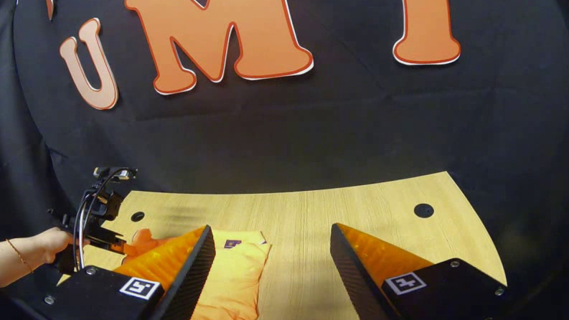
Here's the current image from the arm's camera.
The scene depth at point (x=100, y=30) is 345 mm.
From the lens, point (x=288, y=247) is about 501 mm away.
The z-distance from the camera to point (x=430, y=239) is 412 mm.
The z-distance from the camera to point (x=108, y=239) is 306 mm.
